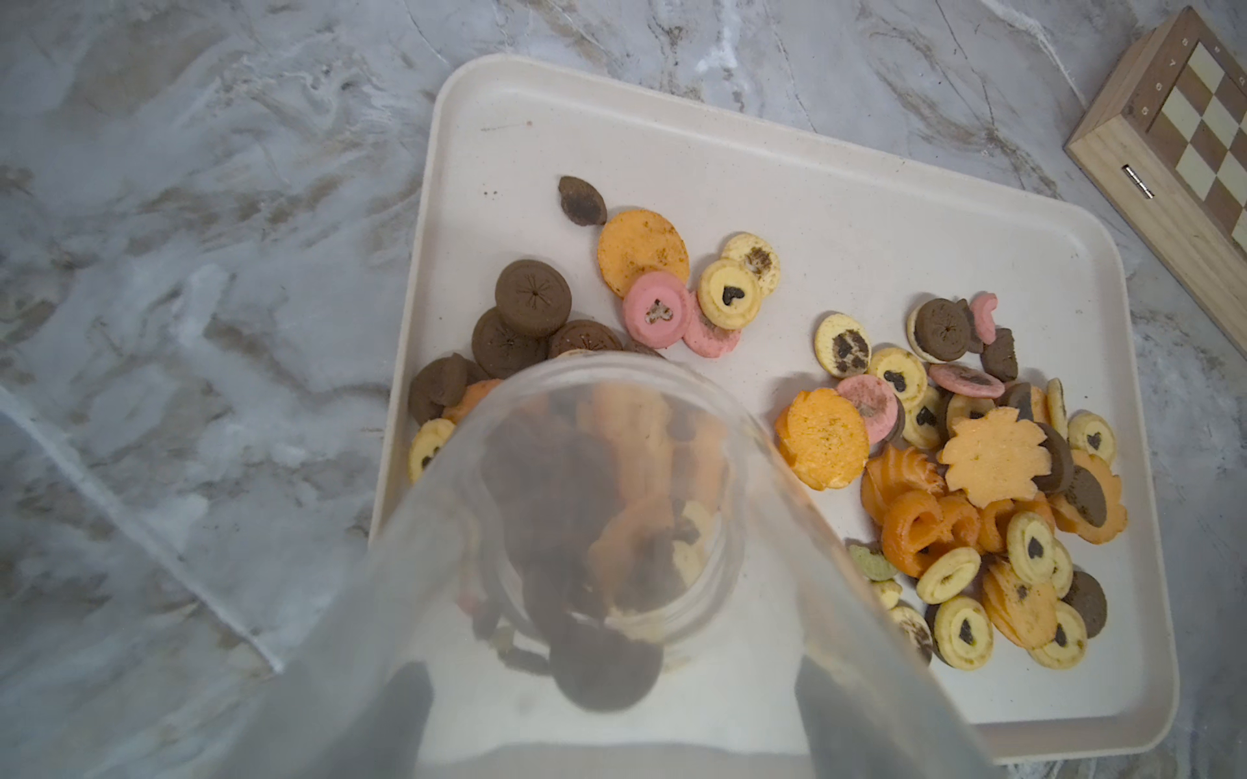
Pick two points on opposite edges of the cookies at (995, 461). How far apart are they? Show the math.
Physical size ~ 3.8 cm
Opposite edges: (985, 414), (1004, 499)
Size in the image = sqrt((1004 - 985)**2 + (499 - 414)**2) = 87 px
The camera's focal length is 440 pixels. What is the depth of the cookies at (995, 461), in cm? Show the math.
Depth = focal length * physical size / size in the image = 440 * 3.8 / 87 = 19.2 cm
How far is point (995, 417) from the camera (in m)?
0.19
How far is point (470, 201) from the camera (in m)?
0.18
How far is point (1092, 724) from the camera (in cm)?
21.7
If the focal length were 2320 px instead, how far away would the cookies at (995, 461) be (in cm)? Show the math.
Depth = focal length * physical size / size in the image = 2320 * 3.8 / 87 = 101.3 cm
